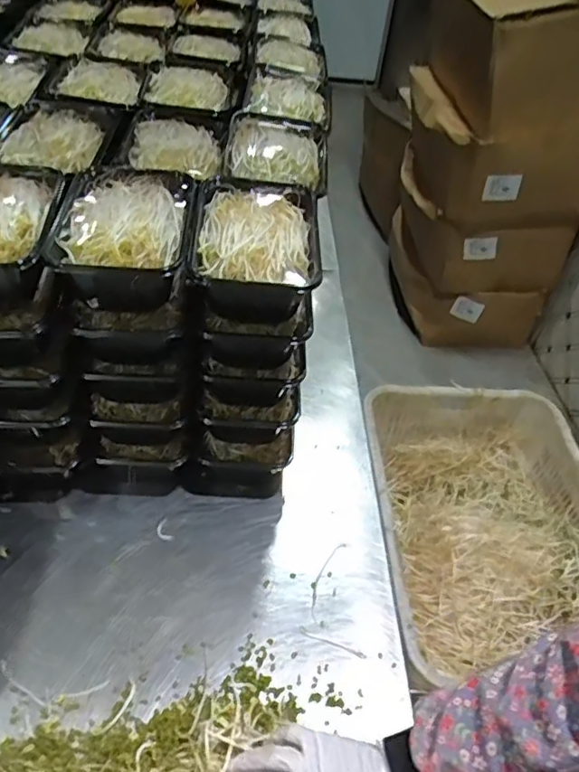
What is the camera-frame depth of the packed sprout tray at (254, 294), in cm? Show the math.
Opposite edges: (256, 183), (256, 324)
Real span parallel to the image plane ≈ 14.4 cm
Span in pixels = 324 - 183 = 141 px
Focal length ≈ 570 px
Distance from the camera = focal length × real span / span in pixels = 570 × 14.4 / 141 = 58.2 cm
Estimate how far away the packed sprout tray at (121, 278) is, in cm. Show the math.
Opposite edges: (46, 241), (190, 240)
Real span parallel to the image plane ≈ 14.6 cm
Span in pixels = √((190 - 46)² + (241 - 240)²) = 144 px
Distance from the camera = focal length × real span / span in pixels = 570 × 14.6 / 144 = 57.8 cm
